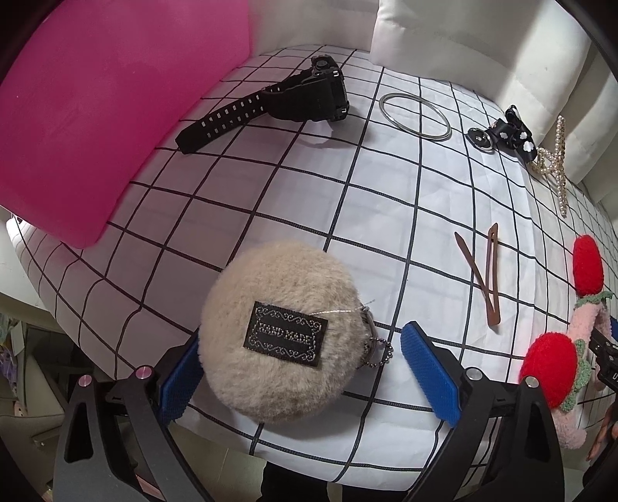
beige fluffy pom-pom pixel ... (282, 328)
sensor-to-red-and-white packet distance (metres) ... No red-and-white packet visible
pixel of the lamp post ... Can't see any lamp post
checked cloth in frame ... Yes
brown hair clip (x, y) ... (493, 316)
